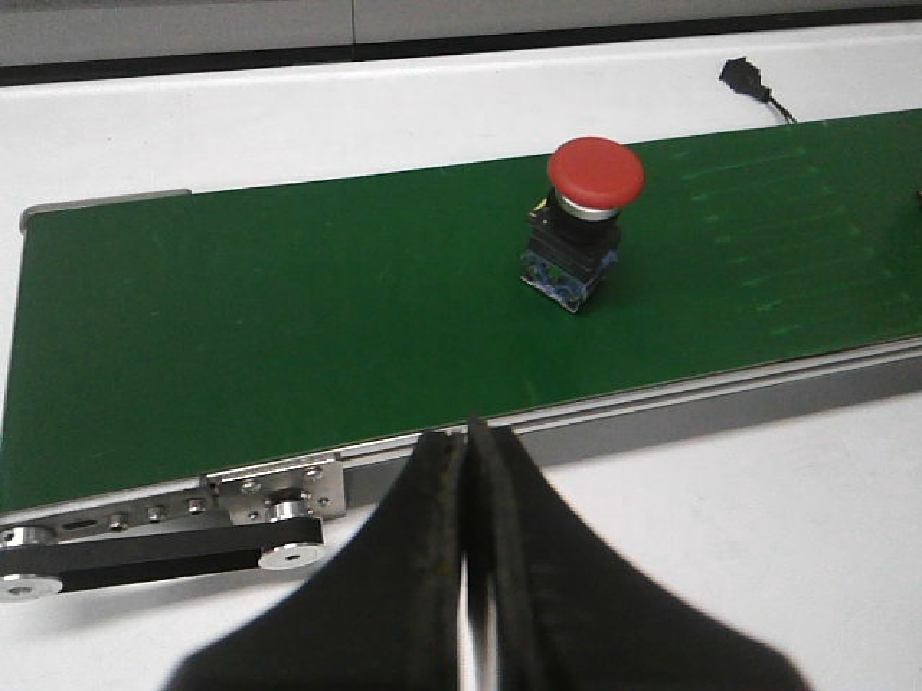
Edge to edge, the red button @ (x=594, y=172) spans 36 mm.
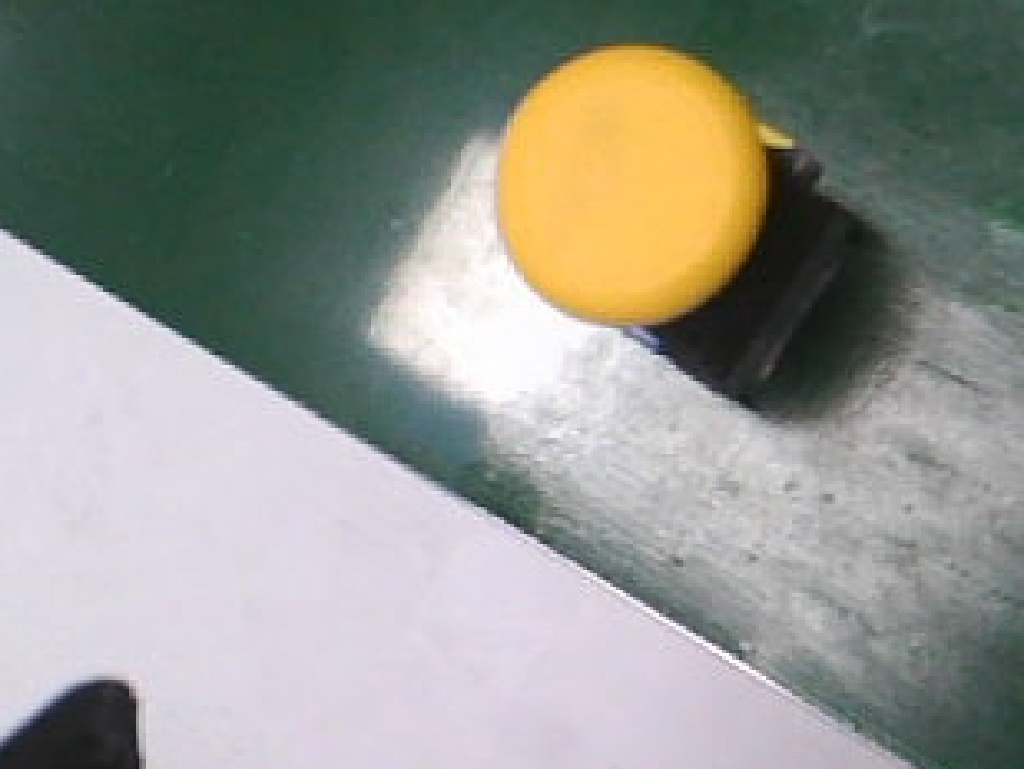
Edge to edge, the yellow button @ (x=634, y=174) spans 36 mm.
